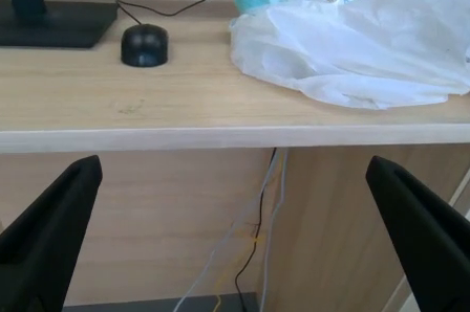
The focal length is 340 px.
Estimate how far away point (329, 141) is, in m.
0.291
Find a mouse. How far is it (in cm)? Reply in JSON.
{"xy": [145, 37], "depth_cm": 36.1}
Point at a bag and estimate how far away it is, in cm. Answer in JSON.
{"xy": [397, 48], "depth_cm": 27.6}
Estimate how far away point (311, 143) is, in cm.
29.0
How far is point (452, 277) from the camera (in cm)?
8.3
